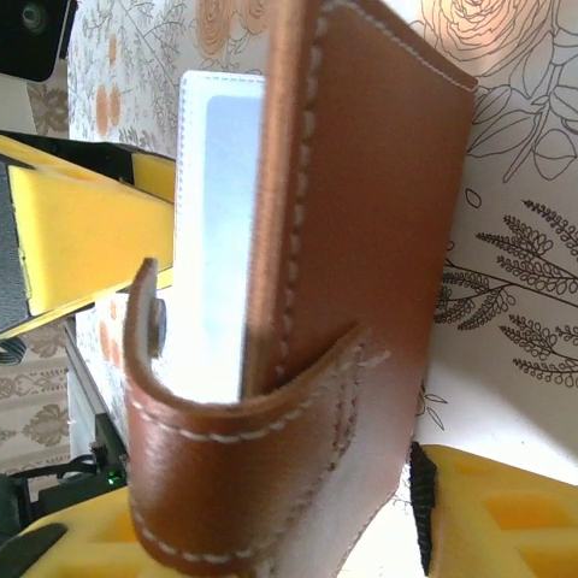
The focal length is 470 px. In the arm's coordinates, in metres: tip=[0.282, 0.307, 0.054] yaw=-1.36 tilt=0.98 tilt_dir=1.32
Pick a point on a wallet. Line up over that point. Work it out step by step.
Wallet: at (259, 487)
Going straight down, the gripper lands at: (396, 447)
Error right in the picture ≈ 0.028 m, ignoring height (the point only appears left of the landing spot because of the viewpoint)
Error up in the picture ≈ 0.016 m, ignoring height (the point only appears below the landing spot because of the viewpoint)
Picture right, in the arm's axes = (cos(yaw), sin(yaw)) = (cos(-1.36), sin(-1.36)) = (0.209, -0.978)
Picture up, in the arm's axes = (-sin(yaw), cos(yaw)) = (0.978, 0.209)
Move = error right × picture right + error up × picture up = 0.028 × (0.209, -0.978) + 0.016 × (0.978, 0.209) = (0.021, -0.024) m
New position = tip + move = (0.282, 0.307) + (0.021, -0.024) = (0.303, 0.283) m
Length of the move = √(0.021² + (-0.024)²) = 0.032 m
Lined up to begin with (within 0.02 m)? 0.032 ≥ 0.02, so no
